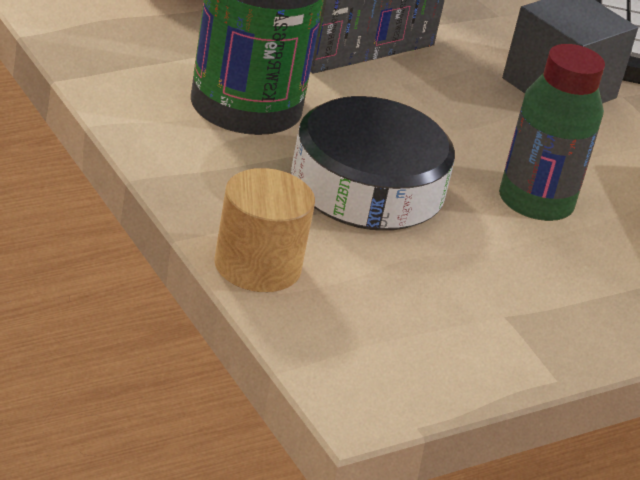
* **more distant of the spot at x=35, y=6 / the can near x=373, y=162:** the spot at x=35, y=6
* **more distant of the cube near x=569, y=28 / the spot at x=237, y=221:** the cube near x=569, y=28
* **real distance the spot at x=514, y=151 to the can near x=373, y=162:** 3 inches
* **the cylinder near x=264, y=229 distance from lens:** 34 inches
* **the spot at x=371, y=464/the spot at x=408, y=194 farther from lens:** the spot at x=408, y=194
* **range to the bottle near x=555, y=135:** 37 inches
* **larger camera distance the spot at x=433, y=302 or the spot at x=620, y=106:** the spot at x=620, y=106
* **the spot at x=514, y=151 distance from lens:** 38 inches
